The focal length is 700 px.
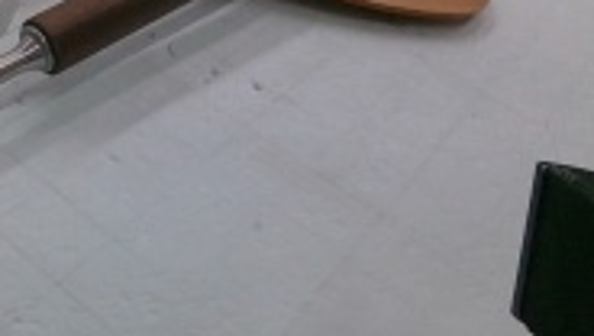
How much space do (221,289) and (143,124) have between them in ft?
0.189

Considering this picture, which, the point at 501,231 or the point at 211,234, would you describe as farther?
the point at 501,231

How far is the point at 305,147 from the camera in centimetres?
21.2

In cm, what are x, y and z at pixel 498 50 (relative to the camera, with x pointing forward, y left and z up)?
(28.0, -7.4, 4.4)

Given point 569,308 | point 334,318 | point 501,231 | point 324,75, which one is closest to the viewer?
point 569,308

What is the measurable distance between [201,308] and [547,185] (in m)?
0.089

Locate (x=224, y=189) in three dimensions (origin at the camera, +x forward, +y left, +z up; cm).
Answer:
(19.2, 2.0, -0.6)

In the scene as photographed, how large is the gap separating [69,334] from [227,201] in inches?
2.28

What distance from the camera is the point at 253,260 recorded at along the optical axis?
17.8 cm

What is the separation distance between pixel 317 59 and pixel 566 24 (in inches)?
4.73

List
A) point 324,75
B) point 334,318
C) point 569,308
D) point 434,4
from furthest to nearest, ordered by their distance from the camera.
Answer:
point 434,4 → point 324,75 → point 334,318 → point 569,308

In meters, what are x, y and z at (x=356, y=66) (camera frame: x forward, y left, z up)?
(0.248, -0.019, 0.035)

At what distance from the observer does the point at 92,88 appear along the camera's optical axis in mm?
203

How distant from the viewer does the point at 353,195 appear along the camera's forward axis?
0.672ft

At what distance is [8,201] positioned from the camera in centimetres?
16.7

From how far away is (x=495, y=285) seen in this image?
7.77 inches

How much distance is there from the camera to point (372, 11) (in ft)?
0.900

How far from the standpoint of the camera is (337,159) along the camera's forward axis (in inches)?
8.38

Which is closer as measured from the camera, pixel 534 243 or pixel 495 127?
pixel 534 243

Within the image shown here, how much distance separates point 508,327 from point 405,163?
2.22 inches

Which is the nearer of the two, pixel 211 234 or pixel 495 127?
pixel 211 234

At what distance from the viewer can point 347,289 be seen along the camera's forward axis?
0.182 meters

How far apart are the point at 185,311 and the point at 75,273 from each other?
0.027 m
